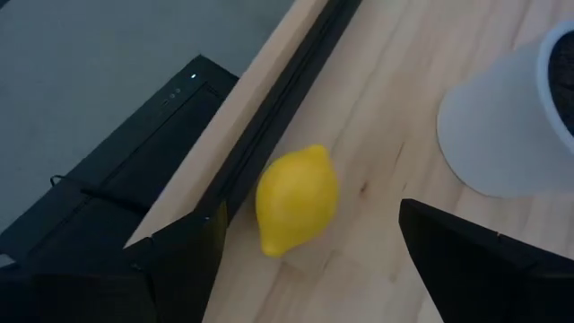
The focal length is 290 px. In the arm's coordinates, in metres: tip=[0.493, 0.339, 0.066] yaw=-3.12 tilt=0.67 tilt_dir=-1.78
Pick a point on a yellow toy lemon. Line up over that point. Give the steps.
Yellow toy lemon: at (298, 191)
Where the gripper would land: (296, 224)
Offset right in the picture ~ -0.001 m
Offset up in the picture ~ 0.015 m
Picture right, in the arm's axes = (cos(yaw), sin(yaw)) = (cos(-3.12), sin(-3.12)) = (-1.000, -0.022)
Picture up, in the arm's axes = (-sin(yaw), cos(yaw)) = (0.022, -1.000)
Move = offset right * picture right + offset up * picture up = -0.001 * (-1.000, -0.022) + 0.015 * (0.022, -1.000) = (0.001, -0.015) m
Target = tip + move = (0.493, 0.339) + (0.001, -0.015) = (0.494, 0.324) m
Length of the move = sqrt(0.001**2 + (-0.015)**2) = 0.015 m
Lined up before the move (within 0.02 m)? 0.015 < 0.02, so yes
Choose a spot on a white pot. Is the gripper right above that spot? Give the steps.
White pot: at (505, 137)
Where the gripper would land: (296, 224)
Offset right in the picture ~ 0.116 m
Offset up in the picture ~ 0.048 m
Picture right, in the arm's axes = (cos(yaw), sin(yaw)) = (cos(-3.12), sin(-3.12)) = (-1.000, -0.022)
Picture up, in the arm's axes = (-sin(yaw), cos(yaw)) = (0.022, -1.000)
Move = offset right * picture right + offset up * picture up = 0.116 * (-1.000, -0.022) + 0.048 * (0.022, -1.000) = (-0.115, -0.051) m
Target = tip + move = (0.493, 0.339) + (-0.115, -0.051) = (0.378, 0.288) m
Length of the move = sqrt((-0.115)**2 + (-0.051)**2) = 0.126 m
Lined up (within 0.02 m)? 0.126 >= 0.02, so no
